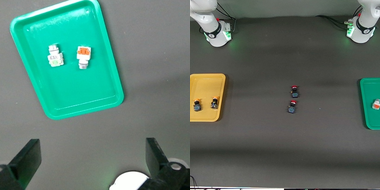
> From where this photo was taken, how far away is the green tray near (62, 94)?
about 59.1 cm
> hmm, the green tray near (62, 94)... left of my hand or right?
left
